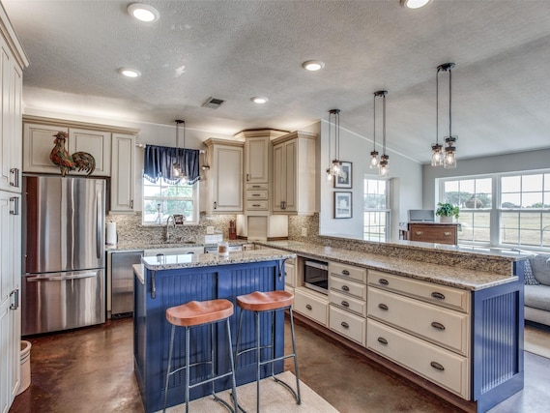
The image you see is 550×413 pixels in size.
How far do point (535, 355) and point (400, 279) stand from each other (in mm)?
1628

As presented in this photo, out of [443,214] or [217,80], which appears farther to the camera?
[443,214]

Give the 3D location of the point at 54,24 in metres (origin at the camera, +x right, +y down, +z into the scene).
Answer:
(-1.50, -1.23, 2.18)

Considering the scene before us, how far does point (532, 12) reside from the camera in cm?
205

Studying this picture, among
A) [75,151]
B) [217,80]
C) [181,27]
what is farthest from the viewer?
[75,151]

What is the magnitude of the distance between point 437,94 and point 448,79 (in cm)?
30

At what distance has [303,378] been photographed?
2.65 m

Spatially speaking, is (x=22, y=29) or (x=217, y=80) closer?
(x=22, y=29)

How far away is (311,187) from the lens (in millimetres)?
4592

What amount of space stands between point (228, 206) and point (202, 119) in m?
1.31

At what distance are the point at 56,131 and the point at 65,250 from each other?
1411 millimetres

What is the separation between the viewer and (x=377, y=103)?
12.5ft

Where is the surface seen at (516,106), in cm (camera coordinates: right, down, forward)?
(251, -104, 337)

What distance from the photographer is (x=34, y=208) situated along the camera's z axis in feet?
11.1

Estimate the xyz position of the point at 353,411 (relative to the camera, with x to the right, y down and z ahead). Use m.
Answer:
(0.54, 1.41, 2.23)

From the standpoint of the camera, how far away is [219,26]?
2219 millimetres

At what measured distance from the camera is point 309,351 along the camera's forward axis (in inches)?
124

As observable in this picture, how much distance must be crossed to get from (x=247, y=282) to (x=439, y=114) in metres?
3.01

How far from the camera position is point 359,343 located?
119 inches

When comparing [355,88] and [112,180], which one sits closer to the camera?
[355,88]

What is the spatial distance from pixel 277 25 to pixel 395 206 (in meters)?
3.99

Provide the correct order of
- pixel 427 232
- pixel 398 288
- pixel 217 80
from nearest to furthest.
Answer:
pixel 398 288, pixel 217 80, pixel 427 232

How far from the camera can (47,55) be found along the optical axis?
263 centimetres
